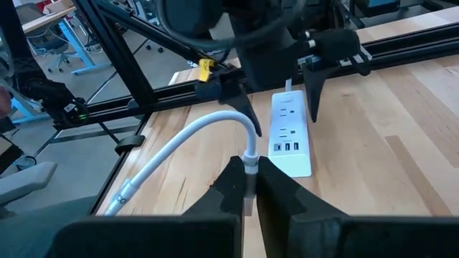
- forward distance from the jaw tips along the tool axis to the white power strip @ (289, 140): 16.3 centimeters
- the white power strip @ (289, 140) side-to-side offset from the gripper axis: 6.3 centimeters right
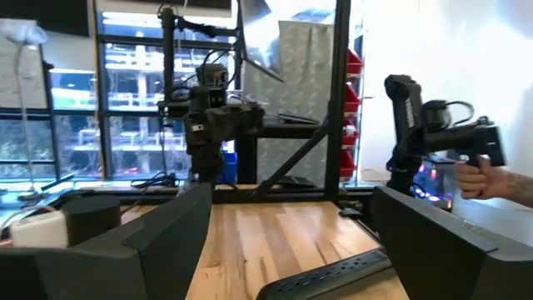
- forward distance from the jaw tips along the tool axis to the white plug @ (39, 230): 16.0 centimeters
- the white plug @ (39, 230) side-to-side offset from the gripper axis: 27.4 centimeters left
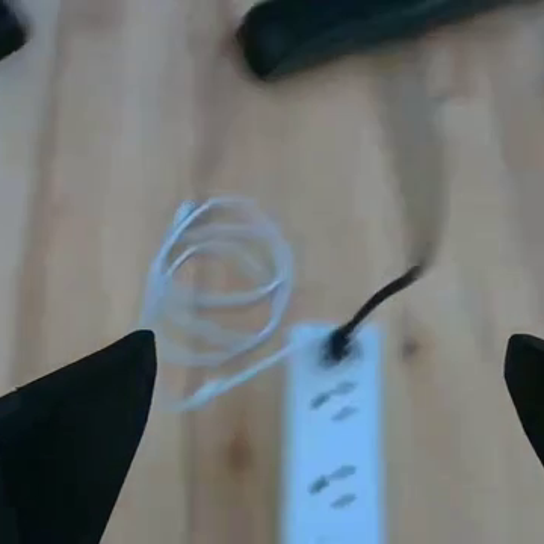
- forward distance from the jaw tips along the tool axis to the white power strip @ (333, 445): 13.9 centimeters
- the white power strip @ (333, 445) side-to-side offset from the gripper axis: 1.7 centimeters right
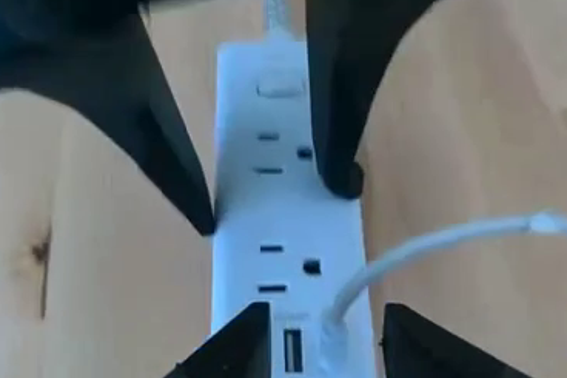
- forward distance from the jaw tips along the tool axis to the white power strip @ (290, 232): 5.8 centimeters
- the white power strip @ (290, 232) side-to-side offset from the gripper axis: 0.8 centimeters left
